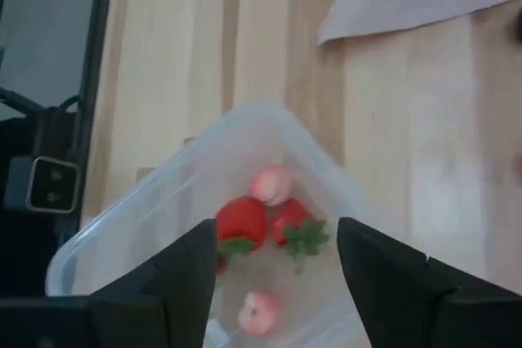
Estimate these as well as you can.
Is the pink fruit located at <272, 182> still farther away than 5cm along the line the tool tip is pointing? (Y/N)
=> Y
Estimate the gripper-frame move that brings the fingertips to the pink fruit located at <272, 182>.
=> right 0.6cm, down 2.7cm, forward 11.1cm
